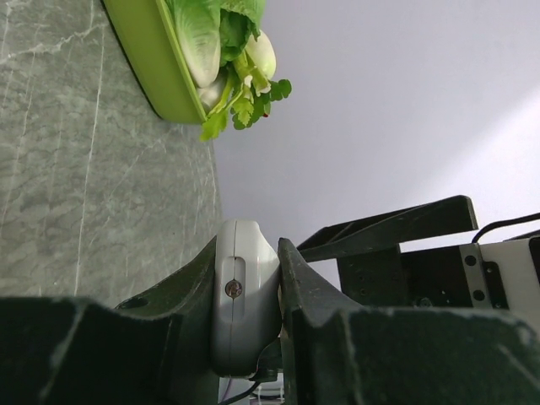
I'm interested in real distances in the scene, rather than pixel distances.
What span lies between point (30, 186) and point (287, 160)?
57.3 centimetres

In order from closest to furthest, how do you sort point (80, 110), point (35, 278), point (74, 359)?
point (74, 359) < point (35, 278) < point (80, 110)

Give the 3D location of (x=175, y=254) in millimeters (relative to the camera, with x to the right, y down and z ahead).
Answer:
(-141, 75, 496)

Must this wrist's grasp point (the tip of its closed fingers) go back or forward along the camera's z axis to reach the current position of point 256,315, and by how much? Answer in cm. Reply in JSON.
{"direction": "back", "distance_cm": 5.3}

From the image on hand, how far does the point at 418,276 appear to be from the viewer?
217mm

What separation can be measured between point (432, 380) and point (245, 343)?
0.071 metres

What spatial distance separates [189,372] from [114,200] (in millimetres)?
329

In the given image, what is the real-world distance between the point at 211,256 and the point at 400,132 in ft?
2.354

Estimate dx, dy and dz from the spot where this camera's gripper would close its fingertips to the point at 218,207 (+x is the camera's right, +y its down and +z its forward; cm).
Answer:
(-10.7, -1.2, 59.8)

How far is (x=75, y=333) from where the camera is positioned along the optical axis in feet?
0.119

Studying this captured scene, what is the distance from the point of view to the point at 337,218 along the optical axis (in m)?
0.767

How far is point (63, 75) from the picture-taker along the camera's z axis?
30.5 cm

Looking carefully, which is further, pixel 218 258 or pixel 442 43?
pixel 442 43

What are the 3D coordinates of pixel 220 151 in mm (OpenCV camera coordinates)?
(-116, -127, 792)

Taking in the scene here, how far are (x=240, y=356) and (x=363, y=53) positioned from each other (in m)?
0.777

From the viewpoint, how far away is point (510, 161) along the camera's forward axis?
71.1 centimetres

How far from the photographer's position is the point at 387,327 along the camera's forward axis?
33 millimetres

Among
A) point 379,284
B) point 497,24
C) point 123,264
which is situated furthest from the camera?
point 497,24

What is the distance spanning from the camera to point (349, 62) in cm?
74.0

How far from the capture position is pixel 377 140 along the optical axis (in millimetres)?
742

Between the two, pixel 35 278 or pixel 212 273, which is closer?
pixel 212 273

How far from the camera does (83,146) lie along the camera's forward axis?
1.057 feet

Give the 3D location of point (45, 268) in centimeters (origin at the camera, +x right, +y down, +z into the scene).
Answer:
(-17.8, 5.1, 26.0)

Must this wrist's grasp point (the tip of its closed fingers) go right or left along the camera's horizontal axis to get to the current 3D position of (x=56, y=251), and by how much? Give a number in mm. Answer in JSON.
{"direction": "left", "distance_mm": 172}

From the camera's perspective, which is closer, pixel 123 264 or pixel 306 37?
pixel 123 264

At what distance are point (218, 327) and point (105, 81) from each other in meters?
0.367

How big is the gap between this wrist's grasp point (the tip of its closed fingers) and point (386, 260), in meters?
0.114
